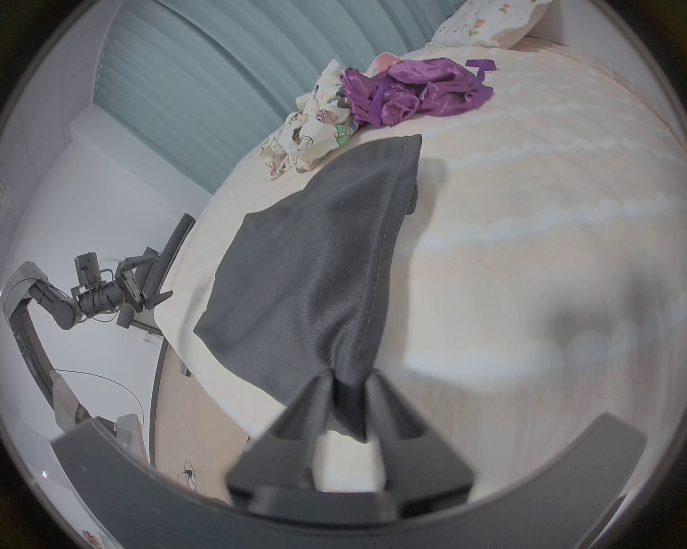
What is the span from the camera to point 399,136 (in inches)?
7.70

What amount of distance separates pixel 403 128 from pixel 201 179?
114.10 inches

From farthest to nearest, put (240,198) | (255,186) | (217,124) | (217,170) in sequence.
(217,170) > (217,124) > (240,198) > (255,186)

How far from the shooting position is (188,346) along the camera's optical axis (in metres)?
0.278

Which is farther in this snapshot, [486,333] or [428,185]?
[428,185]

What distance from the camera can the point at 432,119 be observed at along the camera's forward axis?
0.585ft

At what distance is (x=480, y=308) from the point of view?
82 millimetres

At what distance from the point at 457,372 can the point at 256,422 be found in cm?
16.2

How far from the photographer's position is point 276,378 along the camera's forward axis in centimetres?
14.4

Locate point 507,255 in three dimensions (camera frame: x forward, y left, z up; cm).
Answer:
(8.3, -9.4, 1.1)

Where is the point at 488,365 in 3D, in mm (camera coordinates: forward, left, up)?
(69, -70, -43)

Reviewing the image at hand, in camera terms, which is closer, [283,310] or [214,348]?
[283,310]

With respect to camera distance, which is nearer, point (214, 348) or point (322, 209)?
point (322, 209)

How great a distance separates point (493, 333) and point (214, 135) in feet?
8.001

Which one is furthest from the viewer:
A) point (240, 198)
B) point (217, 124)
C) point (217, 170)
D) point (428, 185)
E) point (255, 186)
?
point (217, 170)

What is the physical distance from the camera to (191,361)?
249mm

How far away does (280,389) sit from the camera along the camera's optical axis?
0.140m

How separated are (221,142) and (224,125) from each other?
0.228m

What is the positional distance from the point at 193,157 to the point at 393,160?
2.741 m

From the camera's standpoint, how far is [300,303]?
14.2 cm

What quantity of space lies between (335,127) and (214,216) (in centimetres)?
71.1

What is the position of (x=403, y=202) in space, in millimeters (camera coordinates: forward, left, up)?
(143, -50, 59)

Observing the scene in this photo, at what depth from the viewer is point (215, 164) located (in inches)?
69.28
